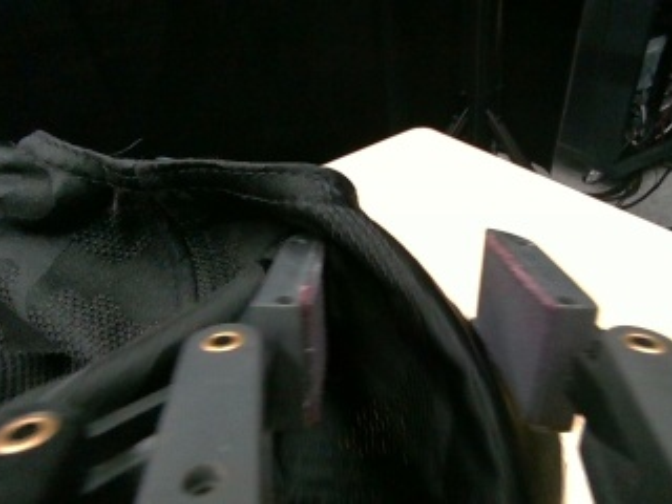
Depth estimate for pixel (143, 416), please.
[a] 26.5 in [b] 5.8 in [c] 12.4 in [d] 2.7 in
d
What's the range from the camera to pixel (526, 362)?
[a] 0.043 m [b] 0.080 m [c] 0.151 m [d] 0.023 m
b
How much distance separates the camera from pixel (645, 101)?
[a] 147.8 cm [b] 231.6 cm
a
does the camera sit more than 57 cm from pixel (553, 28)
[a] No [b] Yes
b
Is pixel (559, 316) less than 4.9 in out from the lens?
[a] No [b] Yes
b
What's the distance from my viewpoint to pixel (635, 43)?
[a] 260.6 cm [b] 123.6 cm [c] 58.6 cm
b
